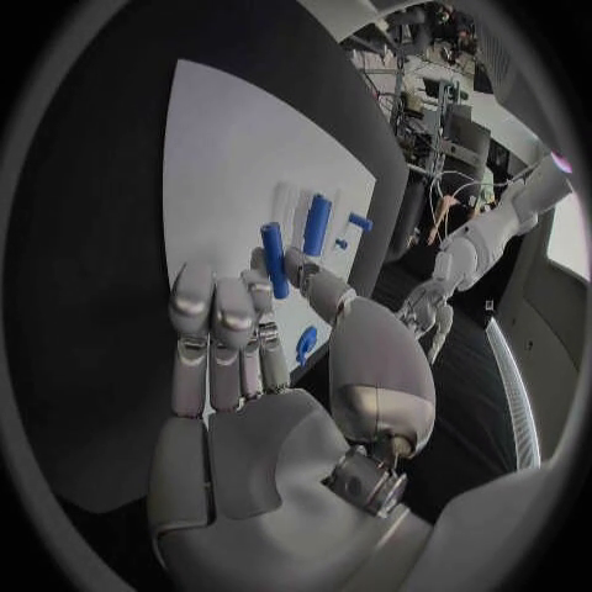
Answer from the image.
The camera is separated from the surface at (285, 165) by 150 mm.
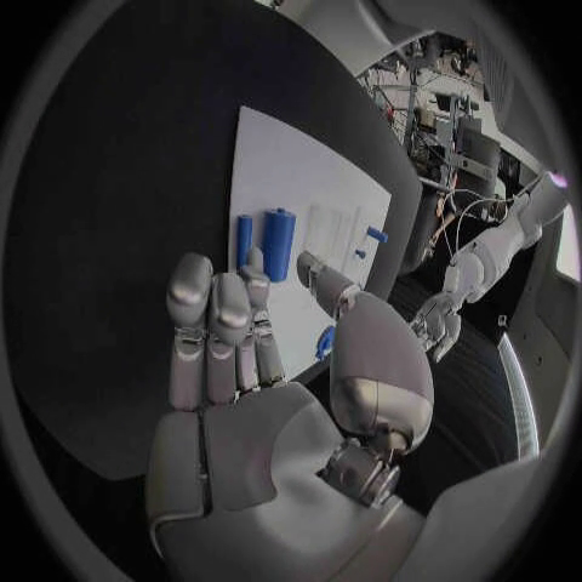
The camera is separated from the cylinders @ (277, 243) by 161 mm.
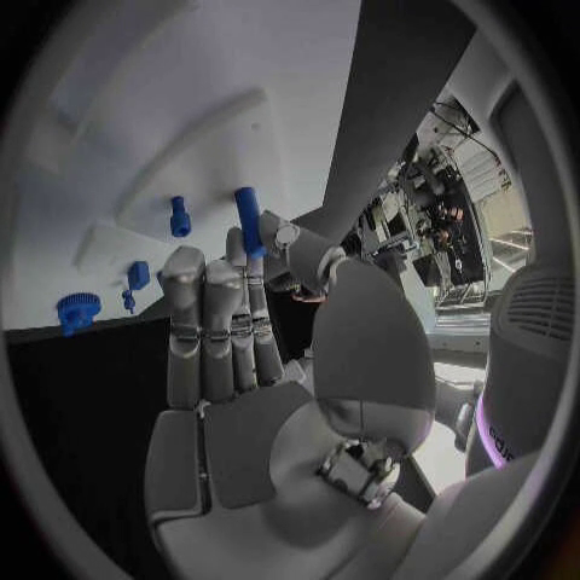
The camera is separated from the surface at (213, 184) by 96 mm.
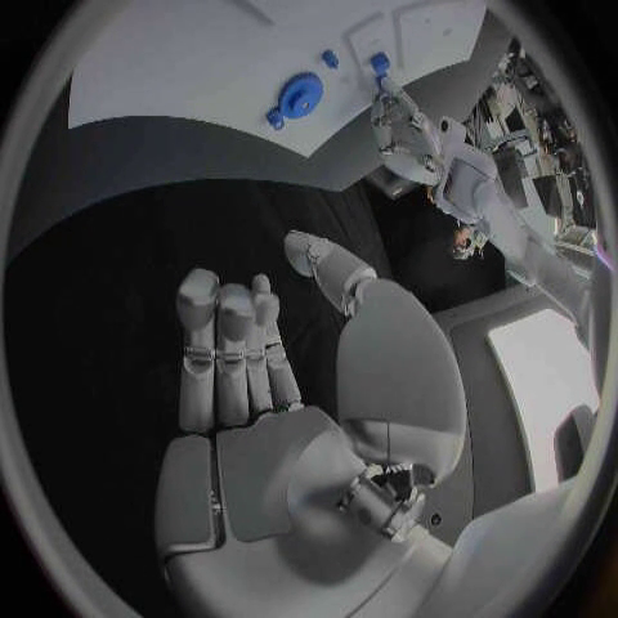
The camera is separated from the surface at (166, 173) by 162 mm.
